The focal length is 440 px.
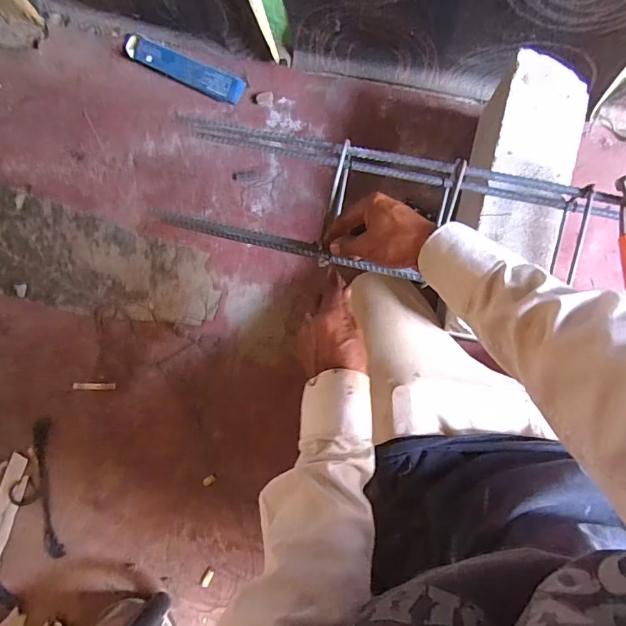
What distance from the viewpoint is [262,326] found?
2.667 ft

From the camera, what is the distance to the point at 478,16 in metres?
0.621

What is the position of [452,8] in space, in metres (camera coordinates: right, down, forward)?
(0.199, -0.434, 0.624)

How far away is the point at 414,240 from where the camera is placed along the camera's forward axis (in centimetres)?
41.4

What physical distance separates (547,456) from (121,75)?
0.947m

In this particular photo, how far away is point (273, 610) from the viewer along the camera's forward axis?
0.339m

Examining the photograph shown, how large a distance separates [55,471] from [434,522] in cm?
75.8

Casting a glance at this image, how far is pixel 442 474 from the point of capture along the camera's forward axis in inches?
18.29

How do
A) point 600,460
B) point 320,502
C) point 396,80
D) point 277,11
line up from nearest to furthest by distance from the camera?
point 600,460
point 320,502
point 277,11
point 396,80

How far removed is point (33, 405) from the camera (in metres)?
0.855

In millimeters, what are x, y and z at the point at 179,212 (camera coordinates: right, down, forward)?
(-253, -191, 830)

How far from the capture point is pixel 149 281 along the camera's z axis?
0.842 metres

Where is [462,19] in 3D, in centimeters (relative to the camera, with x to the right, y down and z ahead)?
(21.7, -42.8, 63.8)

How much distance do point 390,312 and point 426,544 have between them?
0.306 metres

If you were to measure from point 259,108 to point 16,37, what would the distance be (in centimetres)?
53.7

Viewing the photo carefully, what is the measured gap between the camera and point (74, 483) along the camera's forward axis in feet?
2.758

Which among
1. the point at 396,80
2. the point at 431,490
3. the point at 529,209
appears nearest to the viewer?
the point at 431,490

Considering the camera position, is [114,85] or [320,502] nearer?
[320,502]

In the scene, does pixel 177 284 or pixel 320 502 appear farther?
pixel 177 284

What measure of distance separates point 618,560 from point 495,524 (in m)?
0.141

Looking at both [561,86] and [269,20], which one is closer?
[561,86]

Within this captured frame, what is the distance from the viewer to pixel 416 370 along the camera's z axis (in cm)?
54.9

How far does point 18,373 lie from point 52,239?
0.893ft
